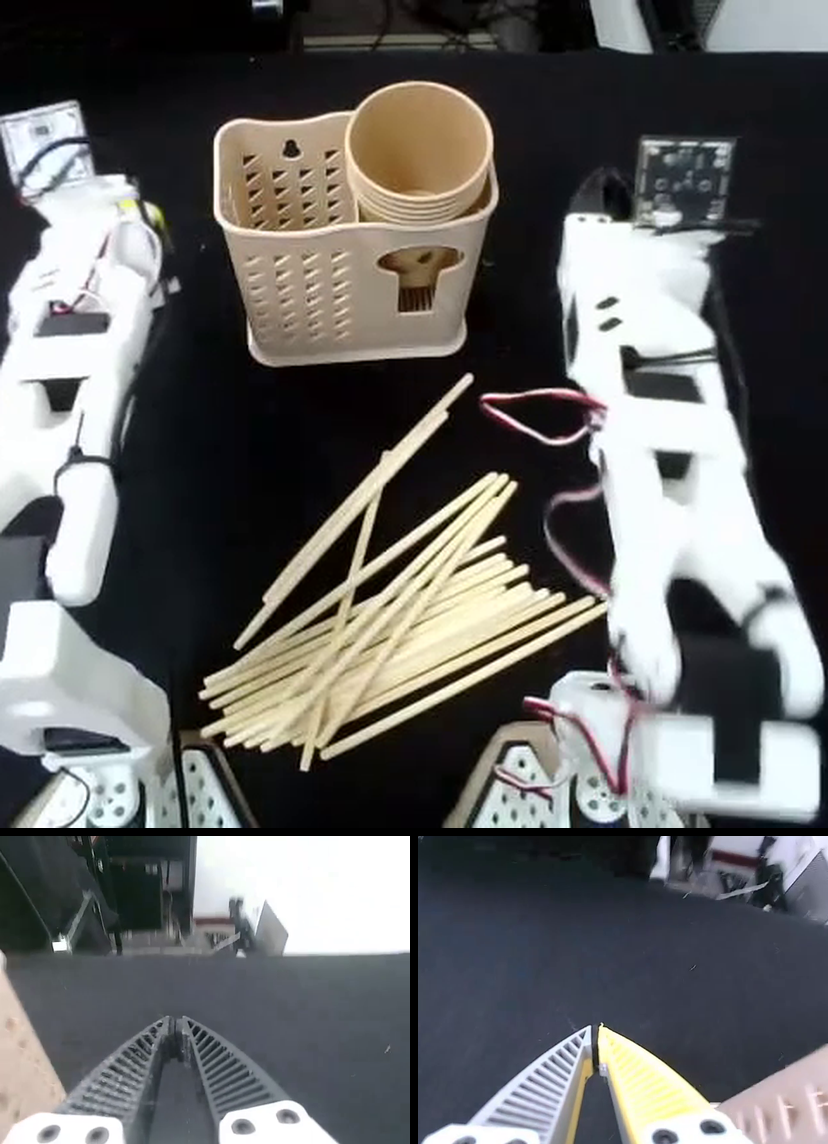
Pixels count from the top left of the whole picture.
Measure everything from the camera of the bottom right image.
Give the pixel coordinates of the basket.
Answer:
(786, 1110)

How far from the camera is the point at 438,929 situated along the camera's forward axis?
240 mm

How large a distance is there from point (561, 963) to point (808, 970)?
21.6 centimetres

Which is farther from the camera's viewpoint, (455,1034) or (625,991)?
(625,991)

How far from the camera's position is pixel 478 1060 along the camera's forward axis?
0.192 meters

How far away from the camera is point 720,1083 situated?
208mm

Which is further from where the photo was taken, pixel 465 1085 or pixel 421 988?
pixel 421 988

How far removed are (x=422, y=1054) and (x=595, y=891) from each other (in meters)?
0.193

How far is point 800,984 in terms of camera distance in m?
0.265

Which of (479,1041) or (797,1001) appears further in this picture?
(797,1001)

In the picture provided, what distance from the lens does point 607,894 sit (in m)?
0.287

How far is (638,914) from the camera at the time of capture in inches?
11.00

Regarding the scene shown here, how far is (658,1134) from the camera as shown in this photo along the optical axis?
0.074m

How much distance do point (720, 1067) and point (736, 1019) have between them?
43mm

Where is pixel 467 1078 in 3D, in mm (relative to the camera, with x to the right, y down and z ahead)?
(-95, 54, 185)

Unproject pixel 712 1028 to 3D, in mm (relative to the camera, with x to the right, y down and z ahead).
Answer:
(66, 29, 229)

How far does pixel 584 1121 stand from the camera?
0.183 meters

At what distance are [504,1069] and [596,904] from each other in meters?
0.162
